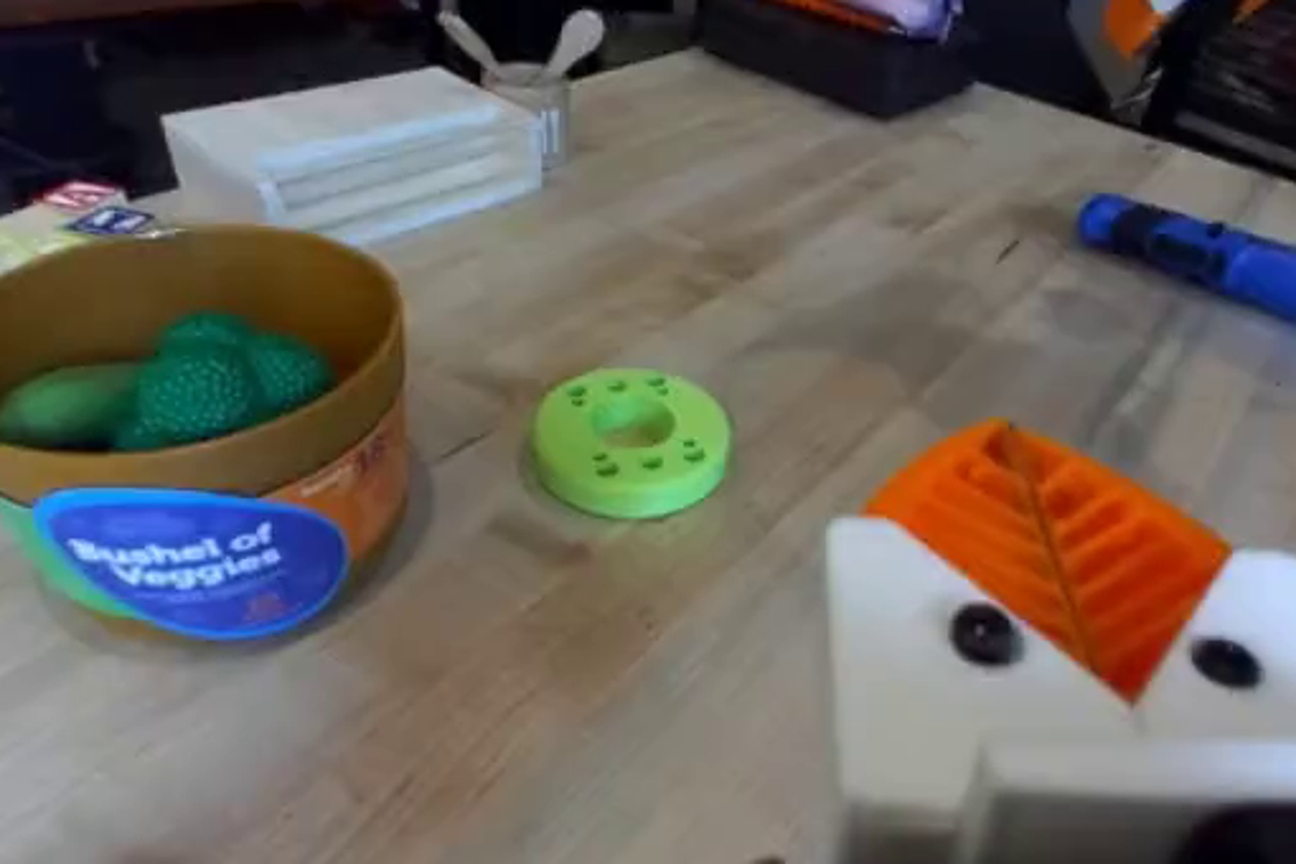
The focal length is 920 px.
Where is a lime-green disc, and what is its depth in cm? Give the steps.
Pixel: (628, 430)
Edges: (532, 443), (730, 443)
Apparent size = 730 - 532 = 198 px
Real size ≈ 8.7 cm
Depth = focal length · real size / apparent size = 920 · 8.7 / 198 = 40.4 cm
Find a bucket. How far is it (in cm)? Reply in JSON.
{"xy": [207, 537], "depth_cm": 28.0}
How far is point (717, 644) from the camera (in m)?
0.351
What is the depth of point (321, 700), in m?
0.314
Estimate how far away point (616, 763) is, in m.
0.307
